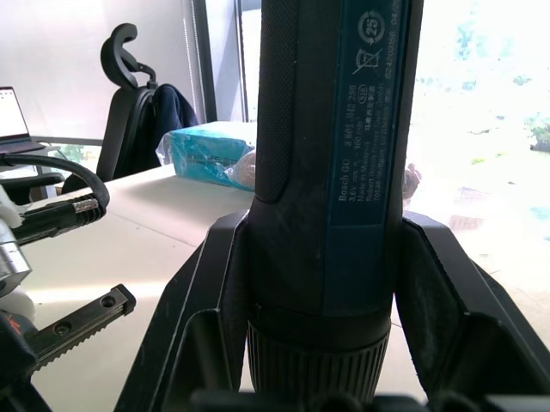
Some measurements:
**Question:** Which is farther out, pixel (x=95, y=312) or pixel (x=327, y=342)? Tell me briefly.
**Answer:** Pixel (x=95, y=312) is further away.

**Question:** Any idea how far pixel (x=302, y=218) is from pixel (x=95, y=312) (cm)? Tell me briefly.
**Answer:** Straight line: 12.9 cm.

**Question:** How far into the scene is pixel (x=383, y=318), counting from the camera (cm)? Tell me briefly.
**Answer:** Depth: 7.9 cm.

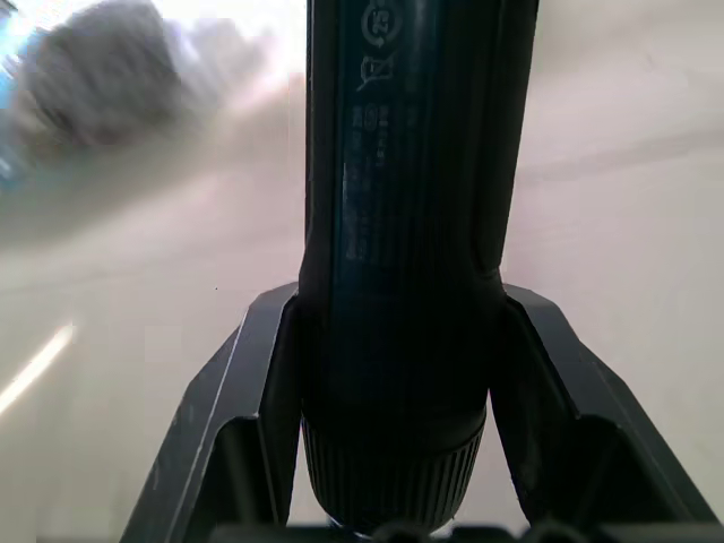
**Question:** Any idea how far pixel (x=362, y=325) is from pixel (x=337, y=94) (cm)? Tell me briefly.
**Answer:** Straight line: 3.4 cm.

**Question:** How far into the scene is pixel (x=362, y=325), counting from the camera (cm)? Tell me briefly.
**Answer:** Depth: 7.0 cm.

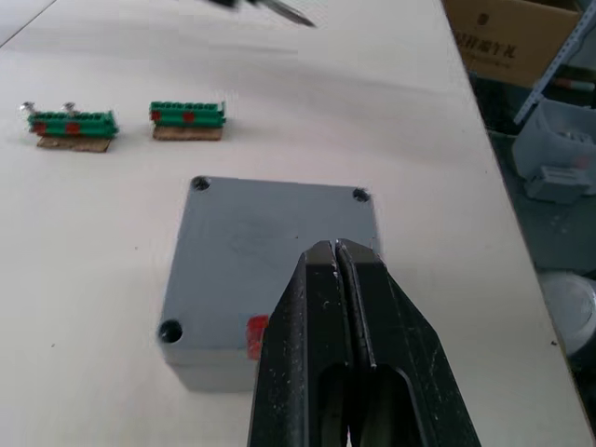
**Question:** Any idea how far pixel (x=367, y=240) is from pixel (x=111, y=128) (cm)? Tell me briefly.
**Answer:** Straight line: 18.2 cm.

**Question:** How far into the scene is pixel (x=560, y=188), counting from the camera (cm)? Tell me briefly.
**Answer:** Depth: 116.7 cm.

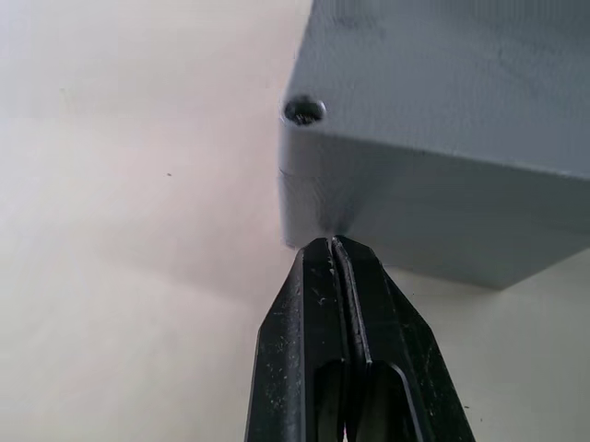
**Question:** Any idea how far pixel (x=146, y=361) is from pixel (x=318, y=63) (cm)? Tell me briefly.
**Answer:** Straight line: 8.7 cm.

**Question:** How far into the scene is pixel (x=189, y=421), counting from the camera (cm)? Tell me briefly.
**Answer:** Depth: 9.2 cm.

